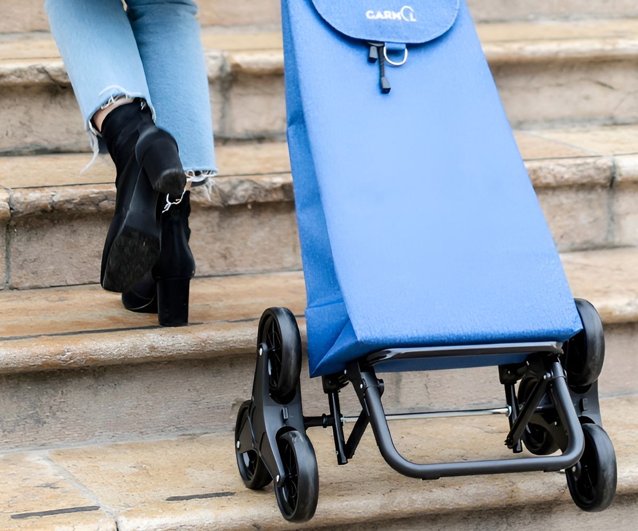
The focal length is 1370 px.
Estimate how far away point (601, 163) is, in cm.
261.2
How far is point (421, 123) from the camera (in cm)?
190.1
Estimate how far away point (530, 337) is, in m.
1.782
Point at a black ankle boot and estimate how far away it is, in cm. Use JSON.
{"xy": [136, 193], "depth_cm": 192.4}
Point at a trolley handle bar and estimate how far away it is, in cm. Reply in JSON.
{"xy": [474, 468], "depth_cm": 172.5}
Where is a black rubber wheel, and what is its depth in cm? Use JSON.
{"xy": [297, 477], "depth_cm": 178.7}
